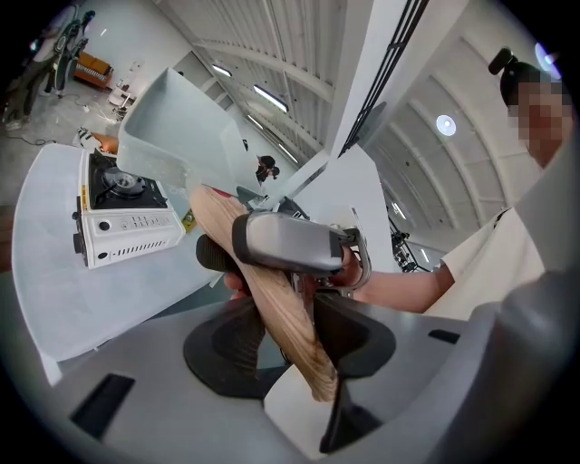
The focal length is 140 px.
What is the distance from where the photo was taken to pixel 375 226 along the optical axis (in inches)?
143.41

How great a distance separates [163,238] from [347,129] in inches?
110.52

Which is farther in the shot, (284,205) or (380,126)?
(380,126)

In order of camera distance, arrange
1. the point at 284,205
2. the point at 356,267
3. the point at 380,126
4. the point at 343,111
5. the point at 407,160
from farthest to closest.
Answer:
1. the point at 407,160
2. the point at 380,126
3. the point at 284,205
4. the point at 343,111
5. the point at 356,267

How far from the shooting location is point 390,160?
17.391 feet

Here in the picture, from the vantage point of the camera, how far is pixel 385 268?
367.7cm

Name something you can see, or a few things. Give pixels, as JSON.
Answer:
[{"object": "stove", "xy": [126, 214]}, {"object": "pan", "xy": [159, 126]}, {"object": "handle", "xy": [273, 290]}]

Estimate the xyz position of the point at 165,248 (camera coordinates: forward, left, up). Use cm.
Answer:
(31.9, 35.9, -5.6)

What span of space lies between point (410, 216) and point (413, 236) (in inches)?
45.28

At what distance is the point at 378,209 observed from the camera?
3613 mm

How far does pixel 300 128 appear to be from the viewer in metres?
3.198

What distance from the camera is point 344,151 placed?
3636 millimetres

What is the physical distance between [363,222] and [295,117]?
3.410 m

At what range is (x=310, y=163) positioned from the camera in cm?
292.9

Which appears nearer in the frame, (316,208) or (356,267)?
(356,267)

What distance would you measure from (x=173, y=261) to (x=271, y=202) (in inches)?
111.89

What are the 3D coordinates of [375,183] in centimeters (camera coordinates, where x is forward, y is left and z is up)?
(357.7, -261.1, 138.1)

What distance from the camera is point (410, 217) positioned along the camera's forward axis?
6245 millimetres
